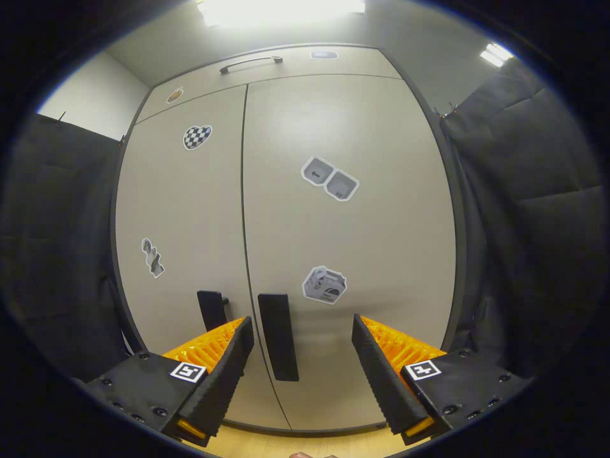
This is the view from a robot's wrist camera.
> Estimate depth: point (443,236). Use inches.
Seen from the camera, point (443,236) lies at a depth of 8.2 inches.
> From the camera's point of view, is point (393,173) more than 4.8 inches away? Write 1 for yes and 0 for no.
1
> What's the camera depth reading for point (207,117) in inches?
From the lens, point (207,117) is about 9.6 inches away.
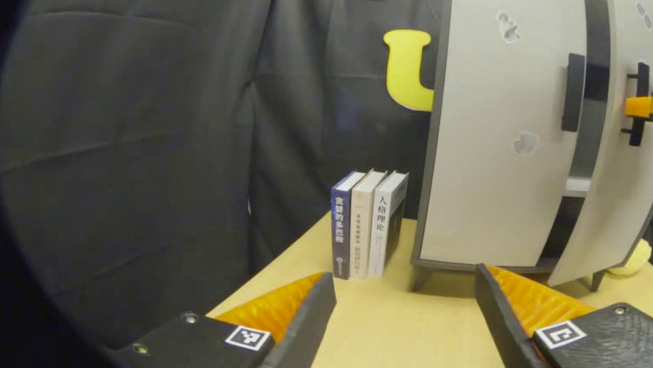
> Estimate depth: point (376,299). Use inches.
Seen from the camera, point (376,299) lies at a depth of 24.8 inches.
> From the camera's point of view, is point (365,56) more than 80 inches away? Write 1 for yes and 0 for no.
0
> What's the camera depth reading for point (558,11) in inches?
From the lens, point (558,11) is about 10.3 inches away.
